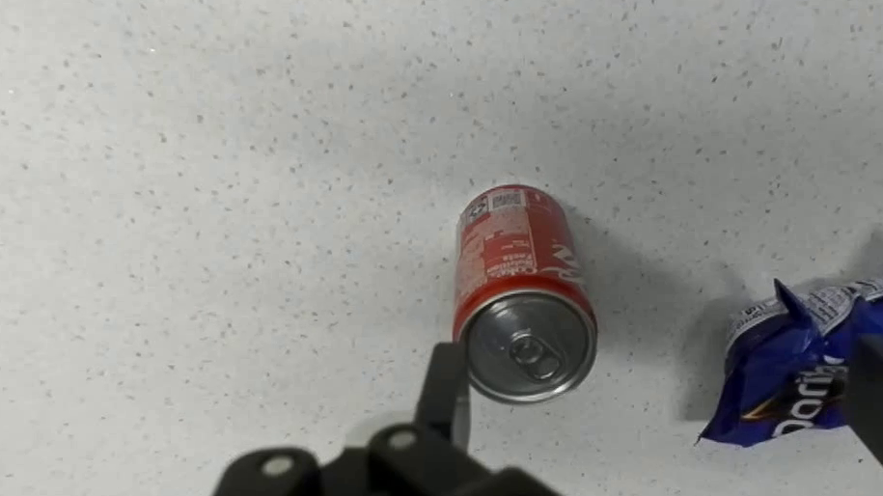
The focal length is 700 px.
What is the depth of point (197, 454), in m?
0.413
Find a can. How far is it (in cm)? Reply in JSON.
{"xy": [524, 316], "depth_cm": 26.3}
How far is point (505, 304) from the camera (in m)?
0.260
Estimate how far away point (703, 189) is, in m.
0.353
